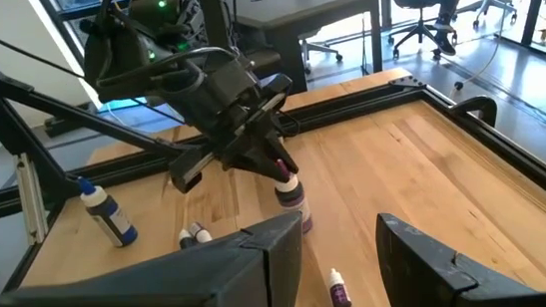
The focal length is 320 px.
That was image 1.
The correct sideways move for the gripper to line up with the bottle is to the left.
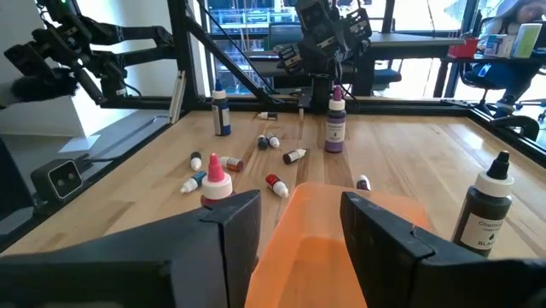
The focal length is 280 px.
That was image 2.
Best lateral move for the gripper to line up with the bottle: right.
